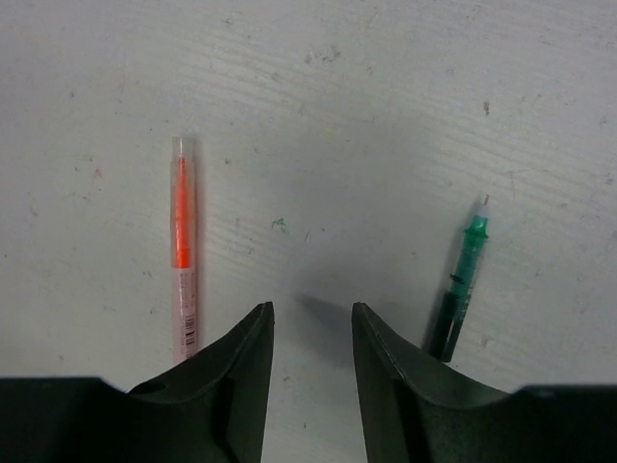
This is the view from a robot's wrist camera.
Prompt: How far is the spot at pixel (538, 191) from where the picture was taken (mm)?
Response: Close to 141 mm.

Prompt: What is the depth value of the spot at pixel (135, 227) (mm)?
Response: Roughly 176 mm.

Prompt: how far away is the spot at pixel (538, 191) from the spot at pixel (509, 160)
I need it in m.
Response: I'd say 0.016 m.

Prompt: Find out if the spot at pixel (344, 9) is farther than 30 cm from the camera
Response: nope

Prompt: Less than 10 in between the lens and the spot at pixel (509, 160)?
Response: yep

